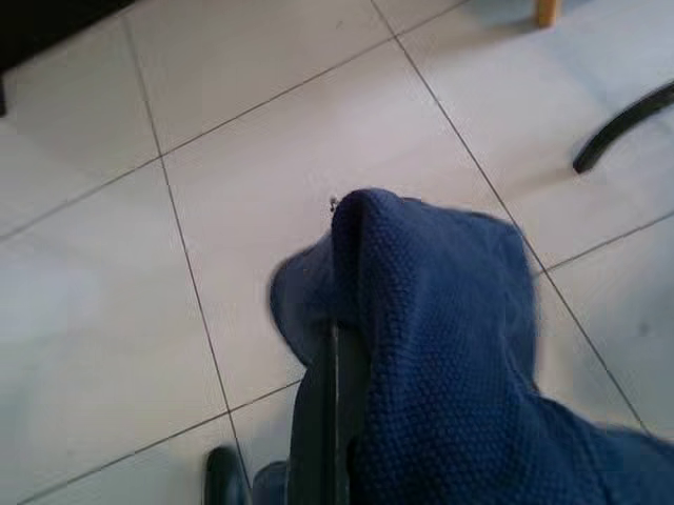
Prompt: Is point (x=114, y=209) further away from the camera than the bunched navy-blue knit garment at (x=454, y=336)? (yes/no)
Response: yes

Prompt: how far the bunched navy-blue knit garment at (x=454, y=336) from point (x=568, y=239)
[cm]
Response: 69.7 cm

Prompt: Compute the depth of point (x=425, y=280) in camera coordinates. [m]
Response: 0.077 m

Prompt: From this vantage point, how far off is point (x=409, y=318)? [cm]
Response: 7.1 cm

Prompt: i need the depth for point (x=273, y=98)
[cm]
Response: 91.4 cm

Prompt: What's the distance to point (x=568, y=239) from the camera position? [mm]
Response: 679 mm

